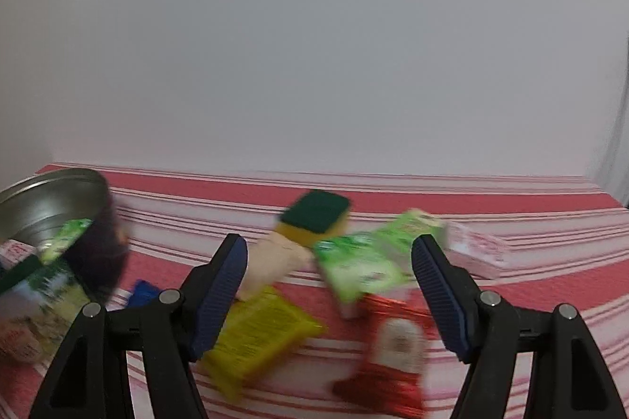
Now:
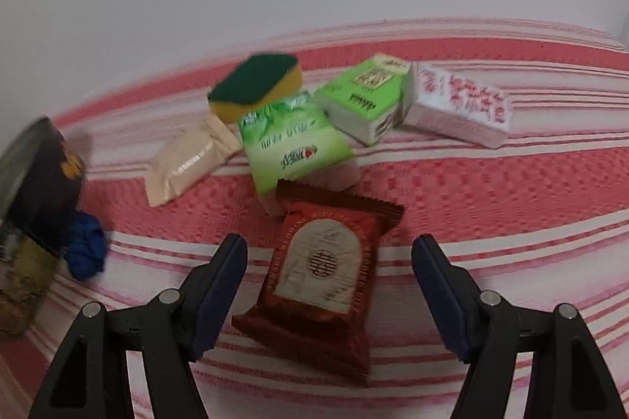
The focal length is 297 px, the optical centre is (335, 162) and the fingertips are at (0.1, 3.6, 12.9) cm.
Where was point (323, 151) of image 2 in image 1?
[388, 277]
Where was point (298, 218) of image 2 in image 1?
[381, 317]
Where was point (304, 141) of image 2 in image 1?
[374, 268]
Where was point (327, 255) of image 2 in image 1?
[402, 338]
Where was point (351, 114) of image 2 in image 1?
[401, 252]
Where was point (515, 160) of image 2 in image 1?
[507, 286]
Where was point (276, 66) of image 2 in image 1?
[336, 205]
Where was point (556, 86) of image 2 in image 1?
[540, 231]
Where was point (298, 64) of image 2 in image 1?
[350, 206]
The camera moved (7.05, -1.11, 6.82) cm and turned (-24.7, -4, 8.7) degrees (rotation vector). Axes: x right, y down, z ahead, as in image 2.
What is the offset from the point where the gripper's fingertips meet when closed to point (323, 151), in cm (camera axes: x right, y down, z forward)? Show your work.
Same point in image 1: (388, 277)
Lens distortion: small
Without the rotation = (388, 277) rotated by (24.7, 4, -8.7) degrees = (413, 134)
Parallax in x = 413 − 323 = 90 px
Pixels from centre = 413 − 335 = 78 px
Depth = (focal length × move right − pixels from centre × move ahead) ÷ parallax = (297 × 7.05 − 78 × 6.82) ÷ 90 = (2093.85 − 531.96) ÷ 90 = 1561.89 ÷ 90 = 17.4 cm
Right of the camera = (x − centre x) × depth ÷ focal length = (323 − 335) × 17.4 ÷ 297 = -0.7 cm
Down from the camera = (y − centre y) × depth ÷ focal length = (151 − 162) × 17.4 ÷ 297 = -0.6 cm
From the fingertips = (right, down, depth) − fingertips = (-0.7, -0.6, 17.4) − (0.1, 3.6, 12.9) = (-0.8, -4.2, 4.5) cm
Would the fingertips close on that exact spot? no
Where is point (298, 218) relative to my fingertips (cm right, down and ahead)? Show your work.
Same point in image 1: (381, 317)
Lens distortion: too large to triangulate
Depth by eye ≈ 13.4 cm
Right of the camera = (x − centre x) × depth ÷ focal length = (298 − 335) × 13.4 ÷ 297 = -1.7 cm
Down from the camera = (y − centre y) × depth ÷ focal length = (218 − 162) × 13.4 ÷ 297 = 2.5 cm
From the fingertips = (right, down, depth) − fingertips = (-1.7, 2.5, 13.4) − (0.1, 3.6, 12.9) = (-1.8, -1.1, 0.5) cm
Would the fingertips close on that exact spot? maybe
